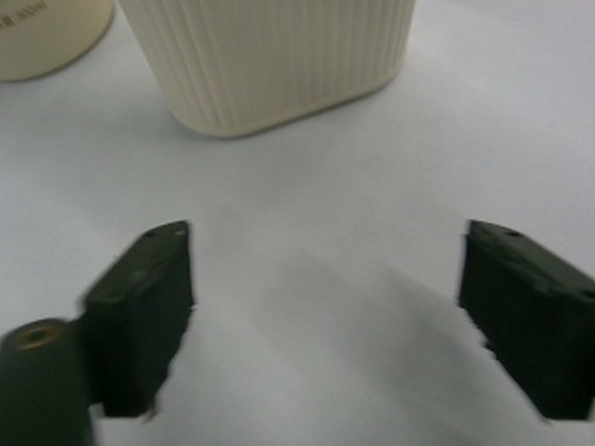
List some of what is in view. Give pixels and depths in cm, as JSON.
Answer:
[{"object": "ribbed bottle", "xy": [270, 56], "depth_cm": 12.7}]

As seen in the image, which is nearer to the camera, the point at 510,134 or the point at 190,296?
the point at 190,296

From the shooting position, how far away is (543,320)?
68mm

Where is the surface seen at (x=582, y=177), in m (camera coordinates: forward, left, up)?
(0.137, -0.096, 0.015)

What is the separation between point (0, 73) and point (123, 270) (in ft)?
0.50

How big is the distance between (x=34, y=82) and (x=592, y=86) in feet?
0.75

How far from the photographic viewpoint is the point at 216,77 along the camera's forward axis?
0.13m

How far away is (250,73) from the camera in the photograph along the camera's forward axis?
0.425 feet

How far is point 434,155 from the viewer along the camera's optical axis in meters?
0.14

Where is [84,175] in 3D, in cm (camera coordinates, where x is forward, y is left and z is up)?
(15.0, 8.0, 1.8)

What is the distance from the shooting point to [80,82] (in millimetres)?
171

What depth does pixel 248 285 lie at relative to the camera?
12.7 cm

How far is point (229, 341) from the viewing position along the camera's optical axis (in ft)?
0.39

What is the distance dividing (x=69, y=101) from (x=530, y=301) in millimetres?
179

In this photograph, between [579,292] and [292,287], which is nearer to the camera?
[579,292]

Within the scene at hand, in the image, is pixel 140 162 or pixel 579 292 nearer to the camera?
pixel 579 292

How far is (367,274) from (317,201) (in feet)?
0.10

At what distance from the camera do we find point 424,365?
0.11 m
